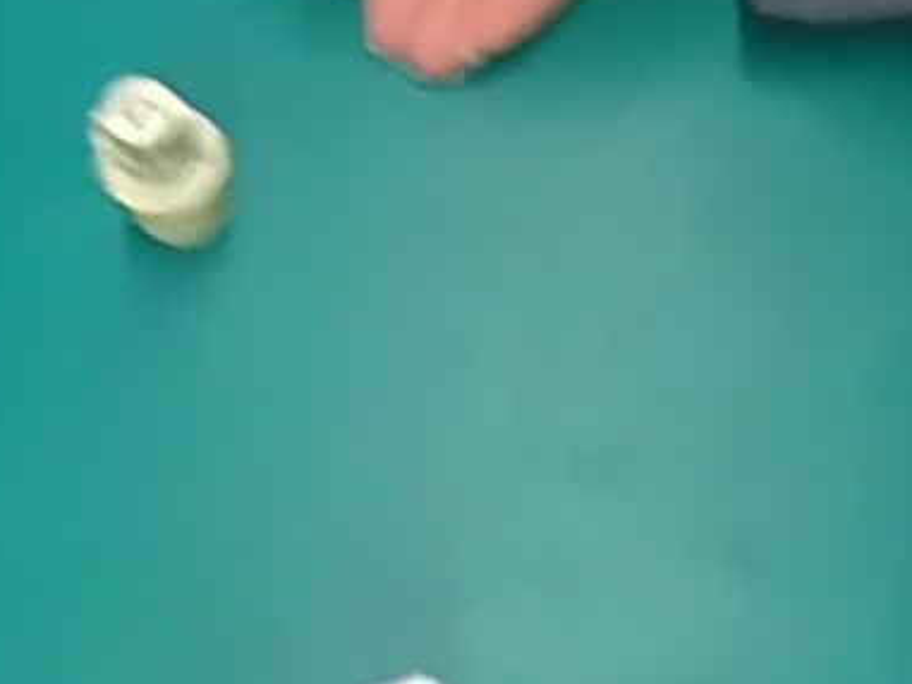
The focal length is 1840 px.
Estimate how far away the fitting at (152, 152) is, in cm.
37.2
